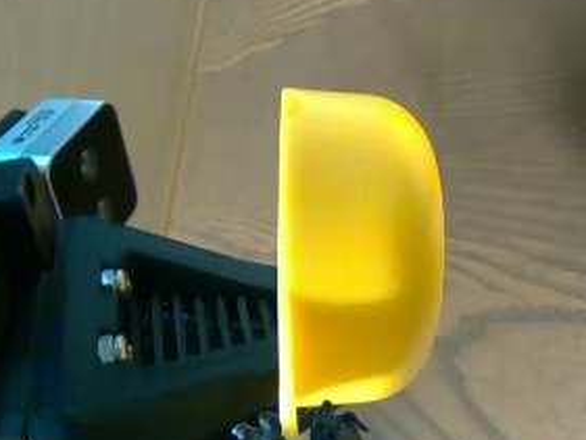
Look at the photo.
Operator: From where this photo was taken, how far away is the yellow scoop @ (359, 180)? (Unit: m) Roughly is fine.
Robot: The yellow scoop @ (359, 180) sits about 0.11 m away.
